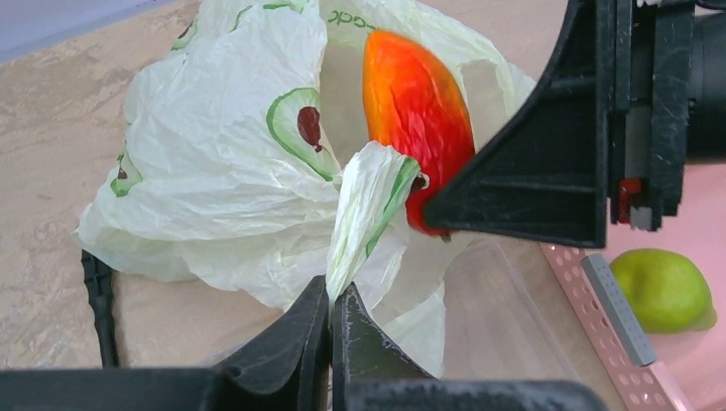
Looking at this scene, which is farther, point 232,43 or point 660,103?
point 232,43

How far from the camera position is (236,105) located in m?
0.216

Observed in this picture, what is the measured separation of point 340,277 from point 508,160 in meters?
0.099

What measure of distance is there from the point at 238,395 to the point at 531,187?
0.165 m

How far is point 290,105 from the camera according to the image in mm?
211

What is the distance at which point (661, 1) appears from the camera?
134 mm

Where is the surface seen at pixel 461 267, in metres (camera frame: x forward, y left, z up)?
(0.391, -0.089, -0.056)

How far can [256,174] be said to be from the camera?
8.07 inches

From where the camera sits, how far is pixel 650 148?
5.97 inches

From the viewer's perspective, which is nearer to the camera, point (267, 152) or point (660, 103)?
point (660, 103)

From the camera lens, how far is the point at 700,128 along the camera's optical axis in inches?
6.01

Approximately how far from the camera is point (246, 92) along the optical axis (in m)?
0.218

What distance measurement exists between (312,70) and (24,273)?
0.335 metres

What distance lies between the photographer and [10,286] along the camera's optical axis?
1.196 ft

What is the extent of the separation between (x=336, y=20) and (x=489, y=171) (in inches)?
5.34

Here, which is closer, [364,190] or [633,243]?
[364,190]

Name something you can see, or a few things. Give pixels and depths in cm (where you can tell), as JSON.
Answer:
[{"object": "bag", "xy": [368, 209], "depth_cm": 13.4}, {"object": "black cable", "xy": [100, 304]}]

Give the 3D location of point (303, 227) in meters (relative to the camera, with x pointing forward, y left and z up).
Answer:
(0.209, 0.029, -0.011)
